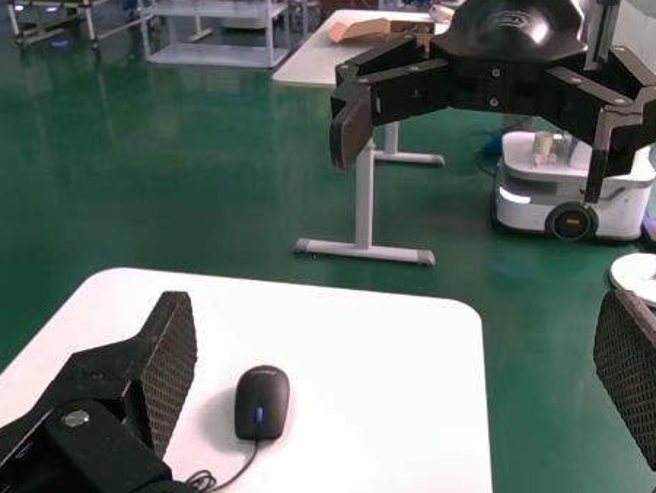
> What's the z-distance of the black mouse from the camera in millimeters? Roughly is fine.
713 mm
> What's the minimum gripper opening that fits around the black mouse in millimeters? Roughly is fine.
59 mm
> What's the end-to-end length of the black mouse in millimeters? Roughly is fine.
84 mm
